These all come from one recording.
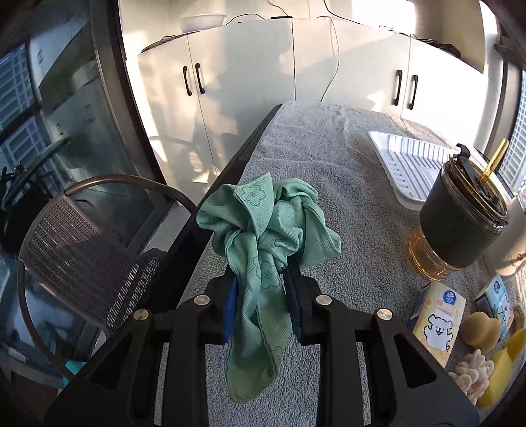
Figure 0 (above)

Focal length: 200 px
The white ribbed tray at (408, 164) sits 11.4 in from the camera.
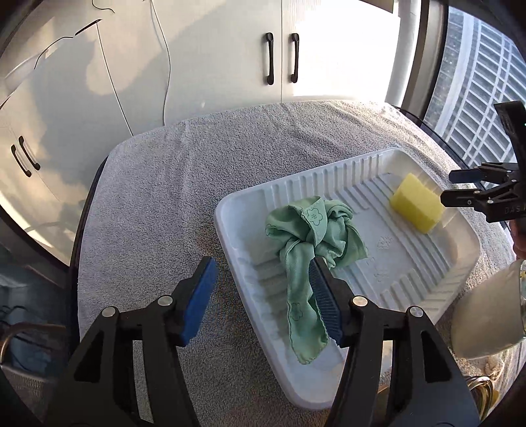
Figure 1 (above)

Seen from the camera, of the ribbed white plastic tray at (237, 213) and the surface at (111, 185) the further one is the surface at (111, 185).
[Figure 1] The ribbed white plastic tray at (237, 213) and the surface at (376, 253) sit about 5.7 in from each other.
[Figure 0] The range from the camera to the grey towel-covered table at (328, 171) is 11.0 in.
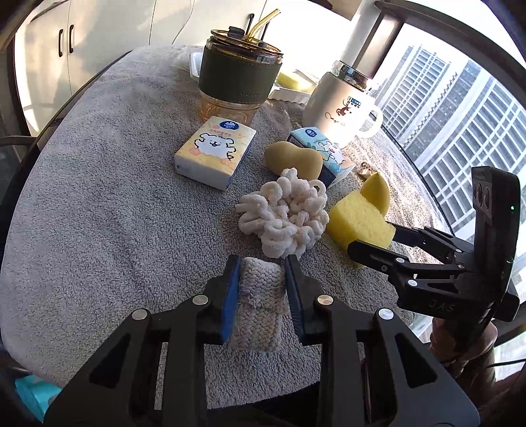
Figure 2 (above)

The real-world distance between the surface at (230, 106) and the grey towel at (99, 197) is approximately 6.3 in.
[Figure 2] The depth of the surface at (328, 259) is 6.5 in.
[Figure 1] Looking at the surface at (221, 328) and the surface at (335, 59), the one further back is the surface at (335, 59).
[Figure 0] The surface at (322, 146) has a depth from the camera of 13.3 in.
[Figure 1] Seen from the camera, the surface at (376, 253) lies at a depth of 7.0 in.
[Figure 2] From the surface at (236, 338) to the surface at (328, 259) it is 4.1 in.
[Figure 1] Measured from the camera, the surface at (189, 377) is 4.5 in away.
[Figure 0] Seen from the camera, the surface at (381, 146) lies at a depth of 12.6 in.
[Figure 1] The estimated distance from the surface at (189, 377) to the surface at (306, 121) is 15.4 in.
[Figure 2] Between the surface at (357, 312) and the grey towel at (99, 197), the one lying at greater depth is the grey towel at (99, 197).
